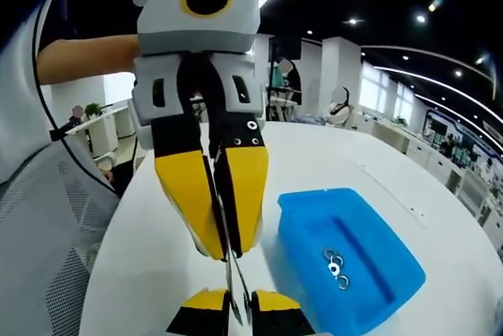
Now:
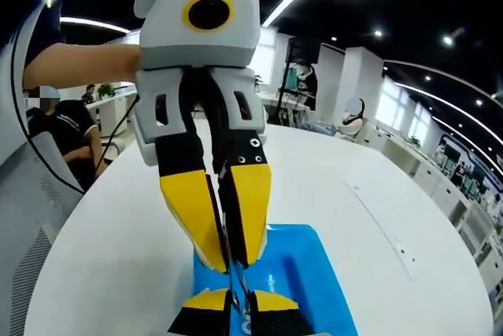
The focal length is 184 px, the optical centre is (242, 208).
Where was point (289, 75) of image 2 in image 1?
[274, 74]
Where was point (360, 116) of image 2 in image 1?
[346, 104]
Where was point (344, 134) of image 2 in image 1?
[333, 124]
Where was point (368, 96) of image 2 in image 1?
[350, 84]
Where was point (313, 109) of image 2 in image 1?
[300, 104]
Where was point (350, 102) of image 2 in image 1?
[335, 92]
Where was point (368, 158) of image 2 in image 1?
[362, 141]
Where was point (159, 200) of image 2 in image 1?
hidden
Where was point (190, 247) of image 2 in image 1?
hidden
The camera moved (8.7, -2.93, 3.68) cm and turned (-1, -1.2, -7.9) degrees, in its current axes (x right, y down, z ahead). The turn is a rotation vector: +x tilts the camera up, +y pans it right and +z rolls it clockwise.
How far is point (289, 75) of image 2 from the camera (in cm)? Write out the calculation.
Match in image 1: (274, 74)
Lens distortion: too large to triangulate
Estimated depth ≈ 146.6 cm
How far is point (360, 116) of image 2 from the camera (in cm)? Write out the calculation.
Match in image 1: (346, 104)
Lens distortion: too large to triangulate
Estimated depth ≈ 164.6 cm
